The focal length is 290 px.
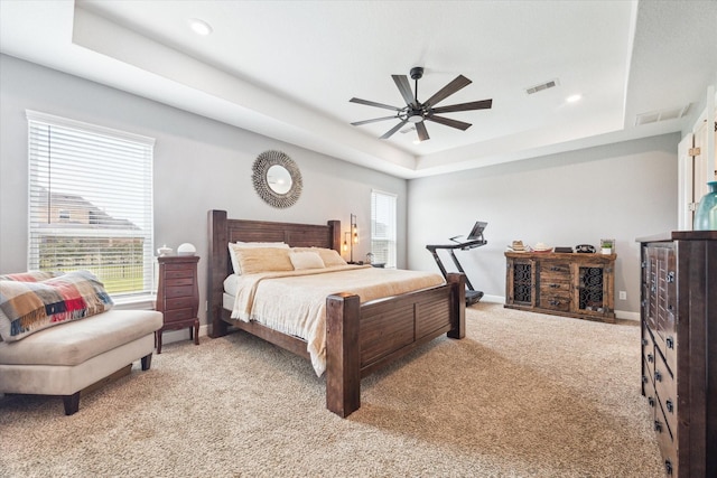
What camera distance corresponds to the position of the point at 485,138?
511 centimetres

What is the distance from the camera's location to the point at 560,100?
3.71 metres

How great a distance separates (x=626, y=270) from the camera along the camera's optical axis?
4383mm

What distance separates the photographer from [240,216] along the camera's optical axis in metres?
4.01

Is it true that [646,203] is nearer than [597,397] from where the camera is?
No

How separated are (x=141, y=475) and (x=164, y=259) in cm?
202

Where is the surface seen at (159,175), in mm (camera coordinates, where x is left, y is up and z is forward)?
(2249, 722, 3320)

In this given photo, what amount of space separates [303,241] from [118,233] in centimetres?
228

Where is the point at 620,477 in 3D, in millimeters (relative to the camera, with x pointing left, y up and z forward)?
(-1273, -1161, 1429)

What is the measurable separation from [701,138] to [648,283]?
2220 mm

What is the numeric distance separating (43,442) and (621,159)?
22.3ft

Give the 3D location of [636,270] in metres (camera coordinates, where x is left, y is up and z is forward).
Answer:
(-4.07, -0.46, 4.30)

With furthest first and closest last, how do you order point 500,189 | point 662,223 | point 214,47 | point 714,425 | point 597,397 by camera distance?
point 500,189 > point 662,223 > point 214,47 > point 597,397 > point 714,425

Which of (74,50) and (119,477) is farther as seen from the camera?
(74,50)

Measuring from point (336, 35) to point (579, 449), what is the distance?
3428 millimetres

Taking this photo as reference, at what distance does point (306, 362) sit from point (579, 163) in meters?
5.15

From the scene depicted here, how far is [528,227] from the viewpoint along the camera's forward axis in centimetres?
527

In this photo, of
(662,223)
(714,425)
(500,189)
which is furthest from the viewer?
(500,189)

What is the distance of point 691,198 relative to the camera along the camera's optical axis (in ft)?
10.1

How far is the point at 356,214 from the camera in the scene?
572cm

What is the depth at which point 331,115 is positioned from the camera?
14.1ft

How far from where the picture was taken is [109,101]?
3.00 m

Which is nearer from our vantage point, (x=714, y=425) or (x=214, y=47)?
(x=714, y=425)
